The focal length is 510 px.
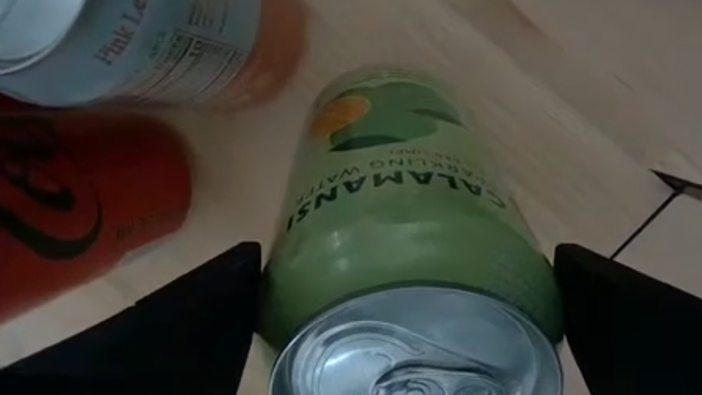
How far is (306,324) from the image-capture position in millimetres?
90

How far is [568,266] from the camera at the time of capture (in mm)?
98

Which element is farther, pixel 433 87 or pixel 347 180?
pixel 433 87

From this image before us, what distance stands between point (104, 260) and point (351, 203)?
110mm

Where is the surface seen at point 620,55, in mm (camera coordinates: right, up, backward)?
(124, 65, -227)

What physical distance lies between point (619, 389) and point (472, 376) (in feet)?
0.079

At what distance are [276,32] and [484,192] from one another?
0.126 meters

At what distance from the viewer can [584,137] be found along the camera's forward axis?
198 millimetres

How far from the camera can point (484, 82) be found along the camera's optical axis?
0.662ft

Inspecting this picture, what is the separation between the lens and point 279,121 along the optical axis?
220 millimetres

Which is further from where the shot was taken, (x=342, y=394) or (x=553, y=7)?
(x=553, y=7)

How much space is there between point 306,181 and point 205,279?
0.041m

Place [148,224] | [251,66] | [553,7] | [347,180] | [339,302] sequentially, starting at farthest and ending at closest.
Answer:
1. [553,7]
2. [148,224]
3. [251,66]
4. [347,180]
5. [339,302]

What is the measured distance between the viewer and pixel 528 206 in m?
0.206

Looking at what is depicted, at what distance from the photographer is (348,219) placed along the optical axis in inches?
3.84

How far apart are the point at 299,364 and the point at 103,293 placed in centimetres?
24.7

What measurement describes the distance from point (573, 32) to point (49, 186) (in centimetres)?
21.8

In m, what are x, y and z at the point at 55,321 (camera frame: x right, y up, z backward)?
(-0.176, -0.074, -0.310)

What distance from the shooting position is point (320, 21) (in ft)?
0.690

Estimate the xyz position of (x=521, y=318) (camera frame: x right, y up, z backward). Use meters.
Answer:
(0.030, -0.021, -0.088)

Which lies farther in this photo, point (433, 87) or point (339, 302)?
point (433, 87)

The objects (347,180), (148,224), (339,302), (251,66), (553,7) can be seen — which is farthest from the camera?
(553,7)

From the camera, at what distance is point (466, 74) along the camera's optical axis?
0.202 metres
